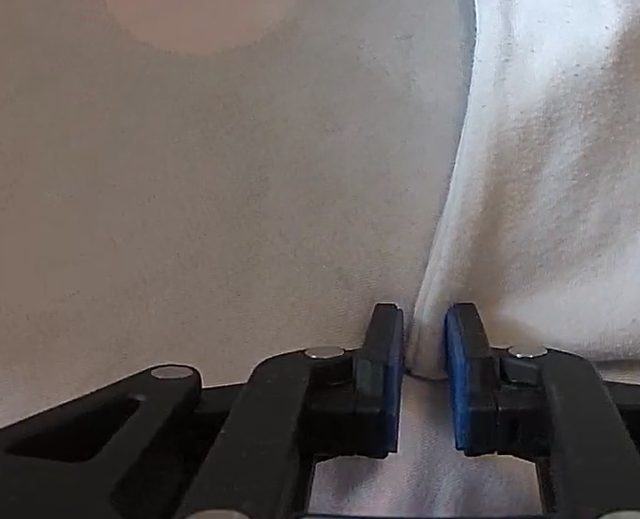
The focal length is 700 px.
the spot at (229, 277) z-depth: 17.1 cm.
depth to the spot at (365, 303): 17.1 cm.
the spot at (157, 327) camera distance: 16.3 cm.
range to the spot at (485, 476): 15.5 cm.
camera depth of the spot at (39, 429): 8.6 cm.
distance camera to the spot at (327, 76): 20.0 cm.
